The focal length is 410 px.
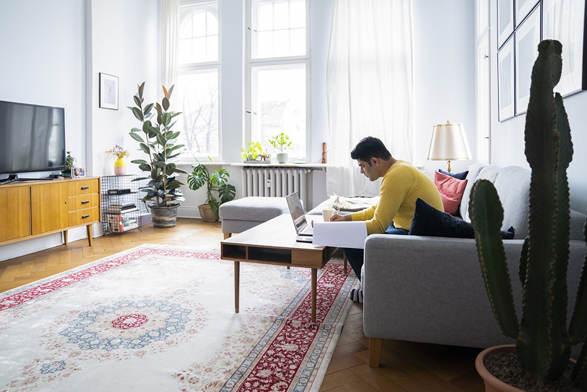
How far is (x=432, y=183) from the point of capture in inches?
86.7

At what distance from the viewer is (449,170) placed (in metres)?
4.34

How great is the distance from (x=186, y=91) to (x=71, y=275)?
12.0 feet

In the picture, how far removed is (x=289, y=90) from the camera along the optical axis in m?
5.62

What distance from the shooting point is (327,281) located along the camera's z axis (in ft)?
9.73

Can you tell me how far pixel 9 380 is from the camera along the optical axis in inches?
64.6

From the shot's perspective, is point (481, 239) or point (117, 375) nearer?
point (481, 239)

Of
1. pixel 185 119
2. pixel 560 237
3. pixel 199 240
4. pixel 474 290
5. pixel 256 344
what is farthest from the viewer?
pixel 185 119

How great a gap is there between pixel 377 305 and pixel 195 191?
183 inches

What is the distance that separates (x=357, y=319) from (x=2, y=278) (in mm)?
2686

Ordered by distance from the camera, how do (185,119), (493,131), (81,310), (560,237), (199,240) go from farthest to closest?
1. (185,119)
2. (199,240)
3. (493,131)
4. (81,310)
5. (560,237)

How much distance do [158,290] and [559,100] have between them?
250 centimetres

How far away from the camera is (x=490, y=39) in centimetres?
361

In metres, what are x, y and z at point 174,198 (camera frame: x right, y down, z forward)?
(-1.57, 0.03, 5.38)

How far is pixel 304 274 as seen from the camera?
3.19 m

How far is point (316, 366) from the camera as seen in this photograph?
1752 mm

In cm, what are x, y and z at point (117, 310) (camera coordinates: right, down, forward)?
(-104, 68, 240)

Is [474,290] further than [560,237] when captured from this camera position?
Yes

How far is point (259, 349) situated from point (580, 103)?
1.80 metres

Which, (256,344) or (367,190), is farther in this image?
(367,190)

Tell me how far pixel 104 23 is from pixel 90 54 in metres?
0.48

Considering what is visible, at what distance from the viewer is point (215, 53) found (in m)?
5.88

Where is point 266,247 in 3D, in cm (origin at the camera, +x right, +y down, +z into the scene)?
(-15, 28, 221)
